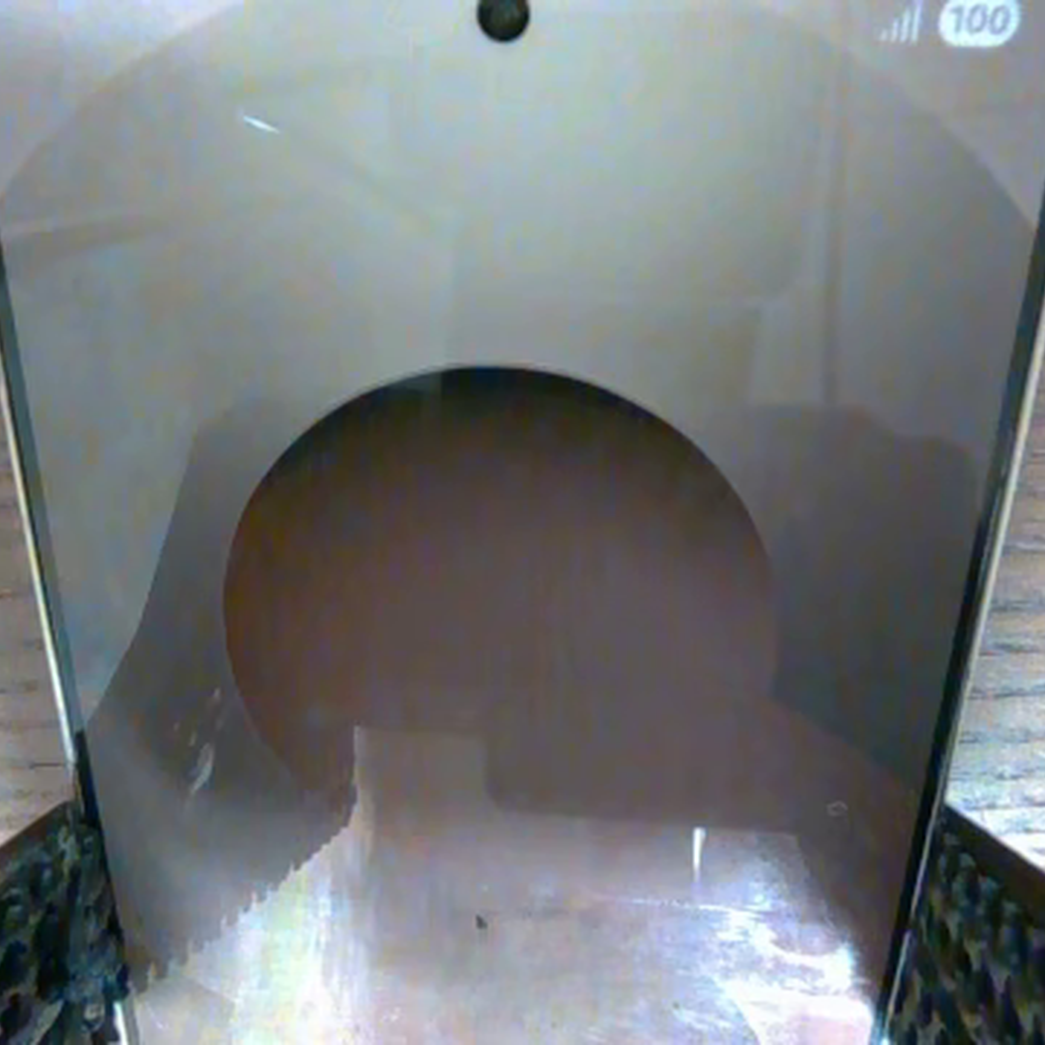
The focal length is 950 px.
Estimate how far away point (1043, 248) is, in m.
0.063
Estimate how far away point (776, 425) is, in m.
0.067
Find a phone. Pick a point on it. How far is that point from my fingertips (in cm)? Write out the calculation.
Where the fingertips would meet: pixel (520, 858), depth ~ 9.5 cm
Phone: pixel (518, 300), depth ~ 6.4 cm
Forward = object depth - fingertip depth = 6.4 - 9.5 = -3.1 cm
Right of the fingertips ~ 0.0 cm
Down from the fingertips ~ -4.9 cm
Straight-line distance = sqrt(forward**2 + right**2 + down**2) = sqrt((-3.1)**2 + 0.0**2 + (-4.9)**2) = 5.8 cm
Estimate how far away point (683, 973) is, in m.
0.086
